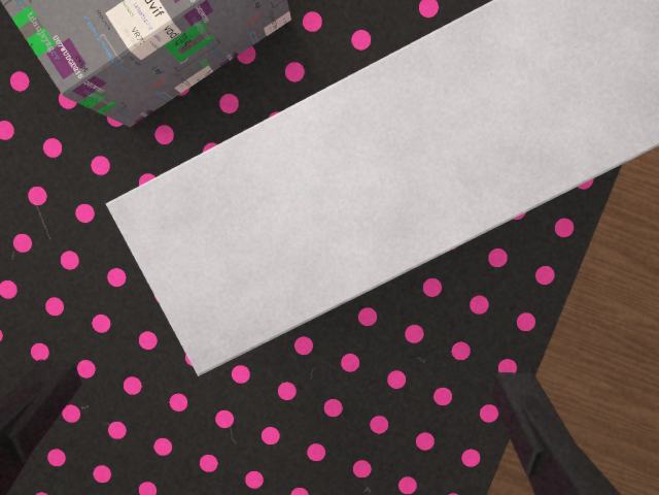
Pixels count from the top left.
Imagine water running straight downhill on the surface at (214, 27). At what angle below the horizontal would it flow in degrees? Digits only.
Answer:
90
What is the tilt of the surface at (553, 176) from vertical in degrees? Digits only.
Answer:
90
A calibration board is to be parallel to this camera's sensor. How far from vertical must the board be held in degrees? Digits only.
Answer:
86
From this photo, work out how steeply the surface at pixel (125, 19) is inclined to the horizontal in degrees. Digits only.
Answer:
0
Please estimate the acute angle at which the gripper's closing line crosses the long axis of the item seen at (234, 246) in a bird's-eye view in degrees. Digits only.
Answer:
29
